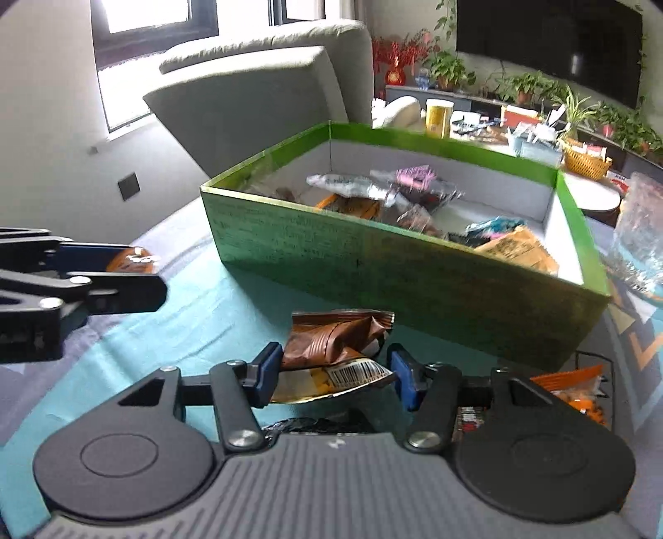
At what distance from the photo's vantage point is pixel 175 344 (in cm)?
18.7

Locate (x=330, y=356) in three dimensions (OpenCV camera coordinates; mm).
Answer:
(-2, 33, 123)

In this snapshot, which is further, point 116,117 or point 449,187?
point 116,117

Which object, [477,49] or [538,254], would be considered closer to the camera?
[538,254]

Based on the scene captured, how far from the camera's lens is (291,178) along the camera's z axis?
31.2 cm

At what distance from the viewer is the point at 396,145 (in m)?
0.32

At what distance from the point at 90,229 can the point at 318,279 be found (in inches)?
42.87

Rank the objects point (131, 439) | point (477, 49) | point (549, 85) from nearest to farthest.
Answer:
point (131, 439), point (549, 85), point (477, 49)

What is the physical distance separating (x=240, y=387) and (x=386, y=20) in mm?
2786

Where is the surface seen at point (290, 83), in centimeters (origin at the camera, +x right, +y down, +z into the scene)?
(-8.2, -36.1, 49.4)

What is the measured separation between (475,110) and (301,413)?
2417mm

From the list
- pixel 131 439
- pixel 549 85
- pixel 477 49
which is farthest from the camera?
pixel 477 49

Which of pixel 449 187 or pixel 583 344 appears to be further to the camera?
pixel 449 187

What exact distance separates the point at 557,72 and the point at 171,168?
8.716ft

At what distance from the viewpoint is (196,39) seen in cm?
101.0

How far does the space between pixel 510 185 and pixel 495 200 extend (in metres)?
0.03

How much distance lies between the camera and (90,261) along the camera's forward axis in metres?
0.14

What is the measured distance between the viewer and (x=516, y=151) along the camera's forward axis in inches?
30.08

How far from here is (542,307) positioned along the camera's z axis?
13.7 cm

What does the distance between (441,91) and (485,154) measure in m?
2.20

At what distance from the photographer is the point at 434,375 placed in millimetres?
90

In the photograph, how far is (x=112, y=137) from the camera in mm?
812

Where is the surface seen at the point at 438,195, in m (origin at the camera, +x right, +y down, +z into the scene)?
(0.094, -0.073, 0.263)
